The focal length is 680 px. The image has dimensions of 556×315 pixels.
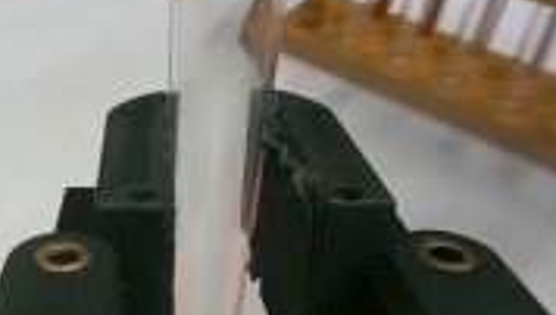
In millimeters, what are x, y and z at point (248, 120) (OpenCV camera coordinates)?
(-4, -4, 77)

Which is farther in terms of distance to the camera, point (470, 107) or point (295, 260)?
point (470, 107)

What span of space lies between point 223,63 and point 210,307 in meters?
0.036

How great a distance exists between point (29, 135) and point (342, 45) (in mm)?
184

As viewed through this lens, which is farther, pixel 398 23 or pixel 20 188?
pixel 398 23

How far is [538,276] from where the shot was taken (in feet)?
0.996

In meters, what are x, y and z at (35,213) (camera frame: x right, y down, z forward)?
(-0.103, 0.024, 0.277)

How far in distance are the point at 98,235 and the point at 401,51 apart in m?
0.341

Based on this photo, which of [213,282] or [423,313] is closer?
[423,313]

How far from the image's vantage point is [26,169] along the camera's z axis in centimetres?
29.6

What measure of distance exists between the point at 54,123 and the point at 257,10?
0.911ft

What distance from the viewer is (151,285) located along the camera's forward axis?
79 mm

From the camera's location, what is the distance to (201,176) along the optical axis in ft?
0.262

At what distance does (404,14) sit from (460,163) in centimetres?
14.8

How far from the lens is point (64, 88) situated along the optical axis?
34.7 cm

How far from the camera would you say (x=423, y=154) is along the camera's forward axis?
0.354m

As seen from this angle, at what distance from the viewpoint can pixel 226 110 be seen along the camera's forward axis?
76 mm

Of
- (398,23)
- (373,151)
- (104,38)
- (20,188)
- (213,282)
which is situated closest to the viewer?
(213,282)

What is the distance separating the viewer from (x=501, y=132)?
1.201 feet

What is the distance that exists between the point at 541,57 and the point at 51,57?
0.262 m

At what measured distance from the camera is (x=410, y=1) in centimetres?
47.8

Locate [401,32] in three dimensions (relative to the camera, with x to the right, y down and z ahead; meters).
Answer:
(0.070, -0.074, 0.416)

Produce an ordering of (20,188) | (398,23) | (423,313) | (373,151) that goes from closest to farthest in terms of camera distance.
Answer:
(423,313) < (20,188) < (373,151) < (398,23)
